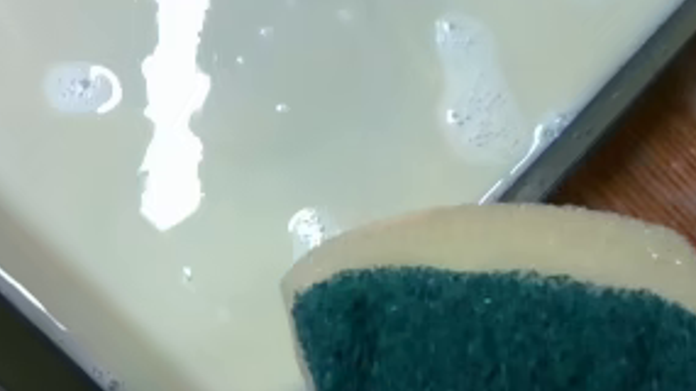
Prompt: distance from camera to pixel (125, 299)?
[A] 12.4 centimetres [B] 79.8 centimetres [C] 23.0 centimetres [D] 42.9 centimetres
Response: C

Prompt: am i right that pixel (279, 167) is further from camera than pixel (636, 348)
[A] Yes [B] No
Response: A

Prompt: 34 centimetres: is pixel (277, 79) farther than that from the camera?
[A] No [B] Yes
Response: A

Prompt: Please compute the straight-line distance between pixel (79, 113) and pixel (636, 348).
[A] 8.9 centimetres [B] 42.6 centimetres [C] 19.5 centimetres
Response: C

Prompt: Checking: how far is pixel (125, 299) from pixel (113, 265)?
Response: 1.0 centimetres

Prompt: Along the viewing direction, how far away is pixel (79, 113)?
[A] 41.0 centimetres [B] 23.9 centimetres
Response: B

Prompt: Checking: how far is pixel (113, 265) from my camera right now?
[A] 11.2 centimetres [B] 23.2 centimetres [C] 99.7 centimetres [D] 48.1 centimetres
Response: B

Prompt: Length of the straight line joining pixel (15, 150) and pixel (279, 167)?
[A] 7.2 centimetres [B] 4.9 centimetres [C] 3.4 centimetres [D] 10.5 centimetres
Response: A

